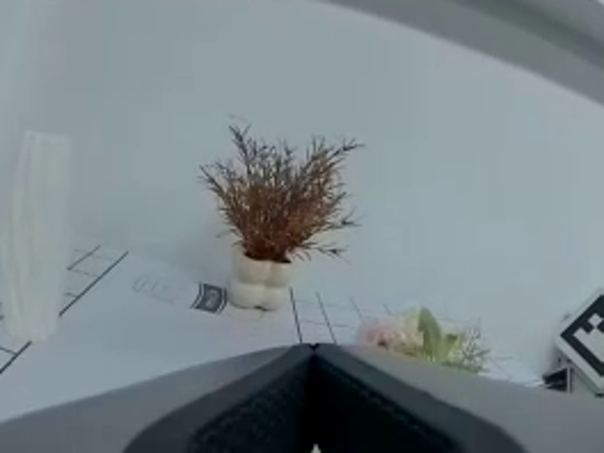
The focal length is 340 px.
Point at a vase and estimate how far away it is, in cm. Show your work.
Location: (259, 282)
Edges: (232, 278), (289, 283)
Span in the image = √((289 − 232)² + (283 − 278)²) = 57 px
Real span ≈ 8.6 cm
Depth = focal length × real span ÷ span in the image = 340 × 8.6 ÷ 57 = 51.3 cm
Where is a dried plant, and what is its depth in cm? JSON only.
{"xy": [280, 197], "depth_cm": 48.3}
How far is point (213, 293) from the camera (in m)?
0.519
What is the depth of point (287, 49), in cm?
68.8
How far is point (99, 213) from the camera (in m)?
0.687
